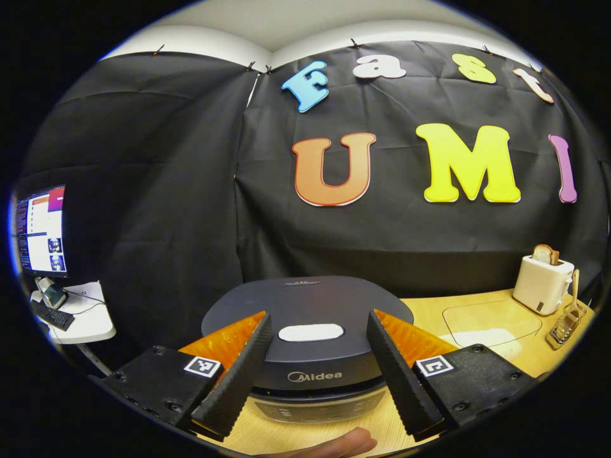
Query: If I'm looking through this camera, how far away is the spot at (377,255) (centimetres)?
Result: 55.7 centimetres
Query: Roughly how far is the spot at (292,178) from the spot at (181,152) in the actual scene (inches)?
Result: 18.2 inches
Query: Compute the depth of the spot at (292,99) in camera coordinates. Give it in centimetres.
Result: 73.5 centimetres
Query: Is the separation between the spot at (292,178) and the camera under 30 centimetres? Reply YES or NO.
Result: NO
